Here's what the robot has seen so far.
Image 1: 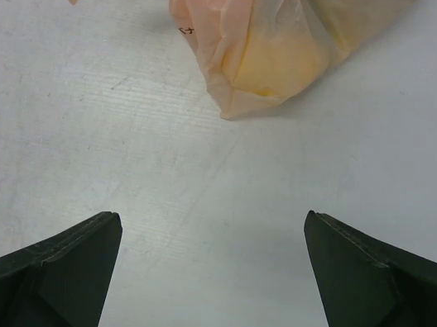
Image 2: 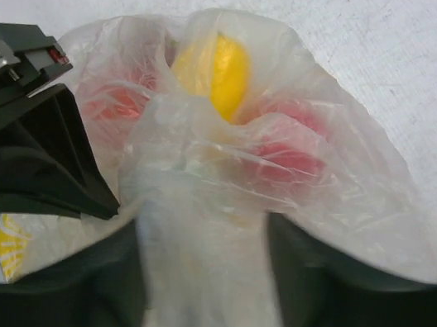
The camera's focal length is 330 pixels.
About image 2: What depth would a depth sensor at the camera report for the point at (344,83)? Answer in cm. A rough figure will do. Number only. 31
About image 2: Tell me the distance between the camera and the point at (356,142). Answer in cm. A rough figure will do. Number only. 29
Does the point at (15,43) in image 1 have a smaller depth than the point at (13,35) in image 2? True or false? False.
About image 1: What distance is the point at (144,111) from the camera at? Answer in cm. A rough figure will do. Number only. 35
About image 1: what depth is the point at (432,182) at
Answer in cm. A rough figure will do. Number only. 35
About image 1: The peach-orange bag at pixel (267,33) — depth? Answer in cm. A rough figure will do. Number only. 26
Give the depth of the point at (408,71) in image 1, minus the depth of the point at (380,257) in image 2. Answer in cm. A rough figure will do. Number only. 7
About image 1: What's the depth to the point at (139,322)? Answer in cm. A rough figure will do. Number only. 36
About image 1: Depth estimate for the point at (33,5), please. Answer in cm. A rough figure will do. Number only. 35
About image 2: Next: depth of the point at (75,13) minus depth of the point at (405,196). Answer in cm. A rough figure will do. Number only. 8
